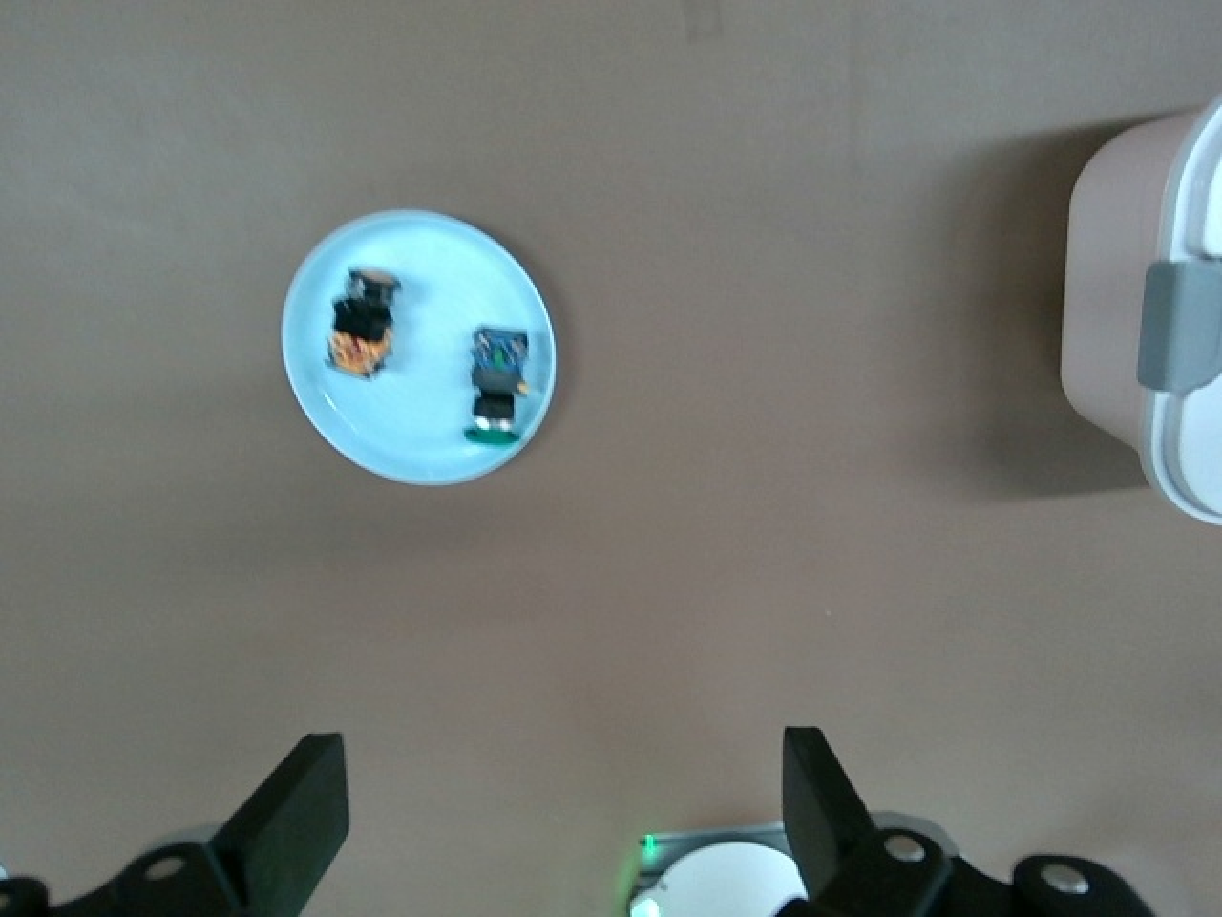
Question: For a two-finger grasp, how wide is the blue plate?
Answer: 18.5 cm

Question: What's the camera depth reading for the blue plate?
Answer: 52.9 cm

